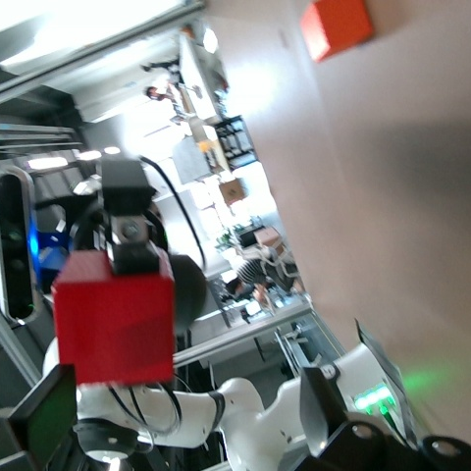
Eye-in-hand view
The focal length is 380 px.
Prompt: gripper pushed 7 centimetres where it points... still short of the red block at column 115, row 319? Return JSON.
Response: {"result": false}

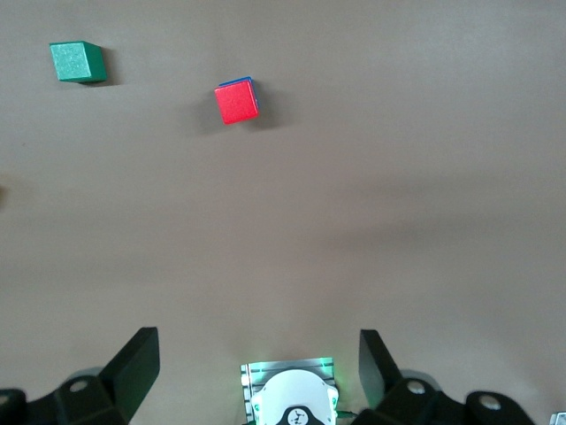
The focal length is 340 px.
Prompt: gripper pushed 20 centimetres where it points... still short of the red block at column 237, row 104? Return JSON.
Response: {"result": true}

